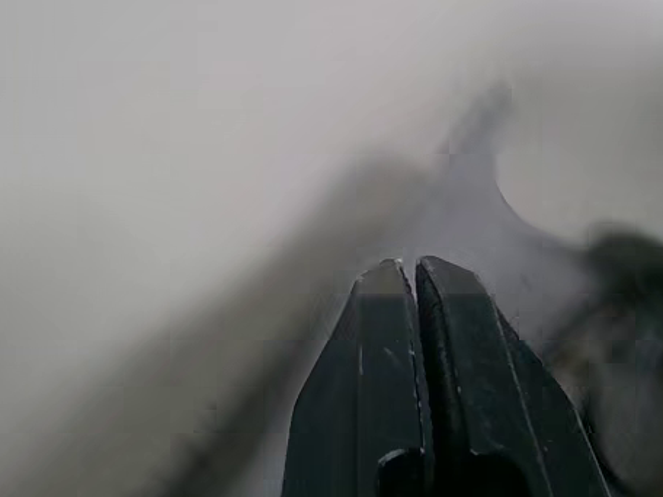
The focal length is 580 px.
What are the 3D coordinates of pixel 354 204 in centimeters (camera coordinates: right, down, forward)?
(0.8, -1.4, 18.3)

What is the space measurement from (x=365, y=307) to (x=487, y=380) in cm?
1.9

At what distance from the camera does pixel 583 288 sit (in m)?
0.156

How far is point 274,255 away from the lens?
0.176 m

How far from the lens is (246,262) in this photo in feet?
0.575

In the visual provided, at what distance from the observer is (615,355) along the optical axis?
0.145 meters

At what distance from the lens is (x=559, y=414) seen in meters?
0.062

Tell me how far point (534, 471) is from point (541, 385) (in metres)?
0.011

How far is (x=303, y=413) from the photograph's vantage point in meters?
0.064

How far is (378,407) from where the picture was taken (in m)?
0.062

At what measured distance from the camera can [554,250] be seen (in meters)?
0.163

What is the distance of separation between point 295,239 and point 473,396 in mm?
121

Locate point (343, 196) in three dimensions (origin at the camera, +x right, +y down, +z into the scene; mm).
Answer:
(4, -17, 185)

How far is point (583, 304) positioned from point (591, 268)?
12 millimetres

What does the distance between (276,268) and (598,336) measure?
0.303ft

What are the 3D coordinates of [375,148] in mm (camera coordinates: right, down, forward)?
(15, -34, 193)

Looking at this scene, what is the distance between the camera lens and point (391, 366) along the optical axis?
0.067 meters
